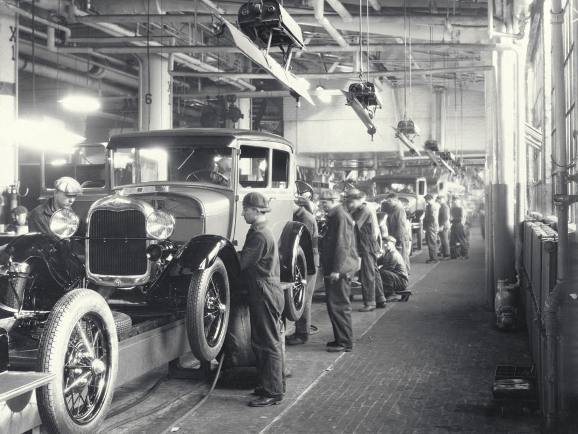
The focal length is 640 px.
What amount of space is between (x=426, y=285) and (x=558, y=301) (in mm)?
8755

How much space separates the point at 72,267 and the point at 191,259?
117 centimetres

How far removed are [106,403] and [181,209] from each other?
2.24 metres

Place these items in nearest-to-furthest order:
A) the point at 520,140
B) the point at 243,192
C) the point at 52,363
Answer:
the point at 52,363 → the point at 243,192 → the point at 520,140

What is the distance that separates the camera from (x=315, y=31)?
17.0 metres

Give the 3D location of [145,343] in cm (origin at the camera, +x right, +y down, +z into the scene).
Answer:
(-106, 94, 479)

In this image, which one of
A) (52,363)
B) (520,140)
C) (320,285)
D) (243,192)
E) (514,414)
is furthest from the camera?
(320,285)

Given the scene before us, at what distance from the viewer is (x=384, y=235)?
1169 centimetres

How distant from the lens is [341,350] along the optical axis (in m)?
7.24

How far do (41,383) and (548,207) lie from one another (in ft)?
22.2

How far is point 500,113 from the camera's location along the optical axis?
355 inches

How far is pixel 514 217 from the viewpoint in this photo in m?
9.13

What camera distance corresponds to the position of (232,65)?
2062cm

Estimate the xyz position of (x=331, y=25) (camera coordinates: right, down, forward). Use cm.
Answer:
(86, -389, 1308)

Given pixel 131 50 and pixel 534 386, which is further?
pixel 131 50

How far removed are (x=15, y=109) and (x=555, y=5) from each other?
412 inches

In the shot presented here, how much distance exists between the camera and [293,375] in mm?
6289

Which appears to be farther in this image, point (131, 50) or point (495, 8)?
point (131, 50)

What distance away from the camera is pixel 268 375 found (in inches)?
209

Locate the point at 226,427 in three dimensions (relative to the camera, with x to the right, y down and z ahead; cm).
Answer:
(-46, 156, 480)

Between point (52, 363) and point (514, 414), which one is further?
point (514, 414)

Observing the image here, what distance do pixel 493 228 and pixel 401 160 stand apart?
66.7ft

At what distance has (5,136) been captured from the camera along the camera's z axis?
39.3 feet
